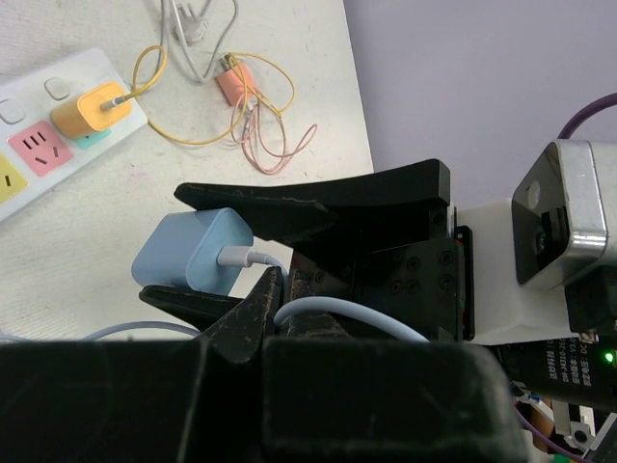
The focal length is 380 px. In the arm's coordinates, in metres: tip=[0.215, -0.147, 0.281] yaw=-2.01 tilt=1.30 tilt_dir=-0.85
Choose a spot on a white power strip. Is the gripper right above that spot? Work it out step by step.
White power strip: pixel (40, 158)
Going straight down, the gripper lands at: (223, 281)
Error right in the image ≈ -0.013 m
Error up in the image ≈ 0.101 m
Image right, in the arm's axes = (cos(yaw), sin(yaw)) = (cos(-2.01), sin(-2.01)) = (-0.425, -0.905)
Image up, in the arm's axes = (-sin(yaw), cos(yaw)) = (0.905, -0.425)
Move = error right · image right + error up · image up = -0.013 · (-0.425, -0.905) + 0.101 · (0.905, -0.425) = (0.097, -0.031) m
New position = tip + move = (0.215, -0.147) + (0.097, -0.031) = (0.312, -0.178) m
Length of the move = √(0.097² + (-0.031)²) = 0.102 m
Lined up (within 0.02 m)? 0.102 ≥ 0.02, so no
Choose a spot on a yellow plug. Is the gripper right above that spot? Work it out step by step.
Yellow plug: pixel (78, 118)
Going straight down, the gripper lands at: (223, 281)
Error right in the image ≈ -0.005 m
Error up in the image ≈ 0.127 m
Image right, in the arm's axes = (cos(yaw), sin(yaw)) = (cos(-2.01), sin(-2.01)) = (-0.425, -0.905)
Image up, in the arm's axes = (-sin(yaw), cos(yaw)) = (0.905, -0.425)
Move = error right · image right + error up · image up = -0.005 · (-0.425, -0.905) + 0.127 · (0.905, -0.425) = (0.117, -0.049) m
New position = tip + move = (0.215, -0.147) + (0.117, -0.049) = (0.332, -0.196) m
Length of the move = √(0.117² + (-0.049)²) = 0.127 m
Lined up (within 0.02 m)? 0.127 ≥ 0.02, so no
